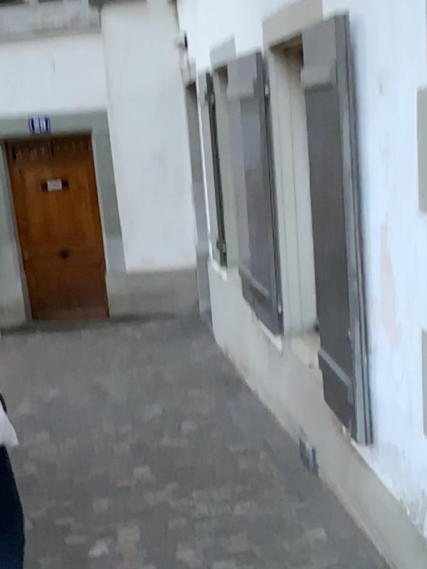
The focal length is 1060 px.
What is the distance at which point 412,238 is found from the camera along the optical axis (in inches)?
119

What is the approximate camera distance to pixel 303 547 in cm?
394

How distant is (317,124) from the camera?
13.2 ft

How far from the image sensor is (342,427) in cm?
388

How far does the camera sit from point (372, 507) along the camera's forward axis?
3.73 m
